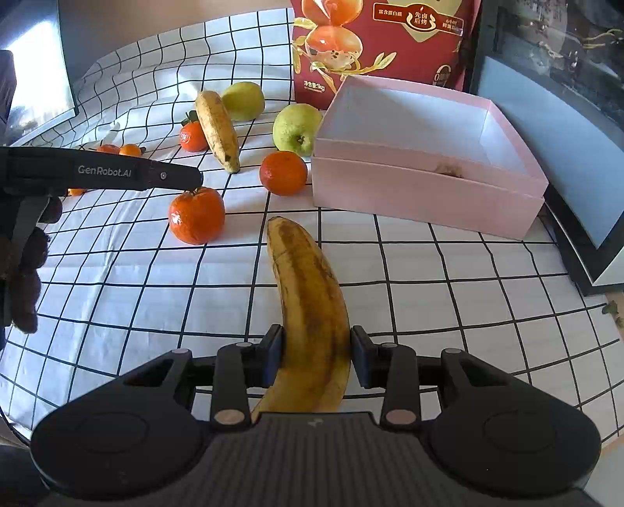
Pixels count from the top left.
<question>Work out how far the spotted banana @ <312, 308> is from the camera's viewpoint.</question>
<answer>13 centimeters</answer>
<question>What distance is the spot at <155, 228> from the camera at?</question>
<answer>25 centimeters</answer>
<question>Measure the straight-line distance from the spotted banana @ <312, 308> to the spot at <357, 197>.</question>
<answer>13 centimeters</answer>
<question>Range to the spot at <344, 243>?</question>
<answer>23 centimeters</answer>
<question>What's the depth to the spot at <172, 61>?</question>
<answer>38 centimeters</answer>
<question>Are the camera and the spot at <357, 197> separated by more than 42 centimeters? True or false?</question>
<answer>false</answer>
